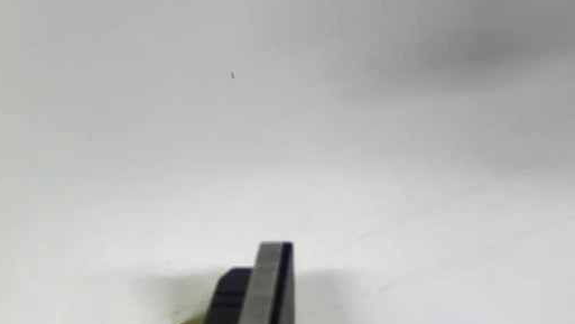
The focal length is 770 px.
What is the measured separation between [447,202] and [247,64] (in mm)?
79

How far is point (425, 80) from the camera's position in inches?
8.50

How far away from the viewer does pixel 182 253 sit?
0.286 metres

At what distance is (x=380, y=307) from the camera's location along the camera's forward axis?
24.2 centimetres

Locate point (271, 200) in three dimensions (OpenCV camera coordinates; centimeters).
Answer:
(-0.5, 1.3, 25.6)

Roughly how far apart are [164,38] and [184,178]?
0.162 feet

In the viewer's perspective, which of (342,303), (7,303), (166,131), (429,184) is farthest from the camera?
(7,303)

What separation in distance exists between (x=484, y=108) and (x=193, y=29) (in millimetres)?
103

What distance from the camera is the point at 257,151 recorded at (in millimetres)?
255

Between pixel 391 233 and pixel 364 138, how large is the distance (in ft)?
0.100

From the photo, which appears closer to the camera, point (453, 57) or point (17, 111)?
point (453, 57)

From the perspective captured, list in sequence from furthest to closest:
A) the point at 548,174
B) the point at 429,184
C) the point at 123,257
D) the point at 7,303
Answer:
the point at 7,303 → the point at 123,257 → the point at 429,184 → the point at 548,174

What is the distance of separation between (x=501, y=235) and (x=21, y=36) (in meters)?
0.199

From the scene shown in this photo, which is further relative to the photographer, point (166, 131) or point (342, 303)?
point (166, 131)

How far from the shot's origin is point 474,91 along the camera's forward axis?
0.683ft

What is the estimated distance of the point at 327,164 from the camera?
241 millimetres

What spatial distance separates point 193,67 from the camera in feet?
0.860

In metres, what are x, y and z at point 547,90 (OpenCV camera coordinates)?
(0.068, -0.019, 0.197)

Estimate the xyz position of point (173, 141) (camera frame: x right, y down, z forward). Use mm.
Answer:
(-40, -7, 275)

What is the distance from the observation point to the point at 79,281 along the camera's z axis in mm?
323

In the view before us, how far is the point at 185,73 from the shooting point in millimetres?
265

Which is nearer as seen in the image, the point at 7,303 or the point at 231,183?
the point at 231,183

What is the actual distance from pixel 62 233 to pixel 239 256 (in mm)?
90
